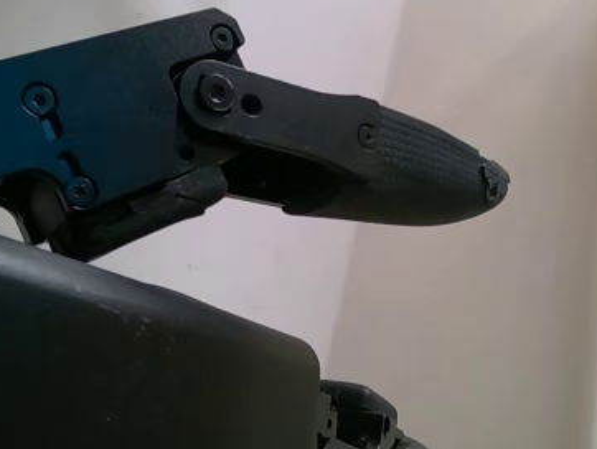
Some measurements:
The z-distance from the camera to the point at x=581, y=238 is 85.9 cm.
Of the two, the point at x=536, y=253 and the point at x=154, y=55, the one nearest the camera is the point at x=154, y=55.
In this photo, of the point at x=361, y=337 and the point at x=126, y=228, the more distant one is the point at x=361, y=337.
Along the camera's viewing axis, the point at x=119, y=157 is 8.5 cm out.
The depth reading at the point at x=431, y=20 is 89.5 cm.
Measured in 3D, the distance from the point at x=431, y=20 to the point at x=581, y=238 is 35.3 cm.
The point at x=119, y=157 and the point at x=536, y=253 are 84.1 cm apart.
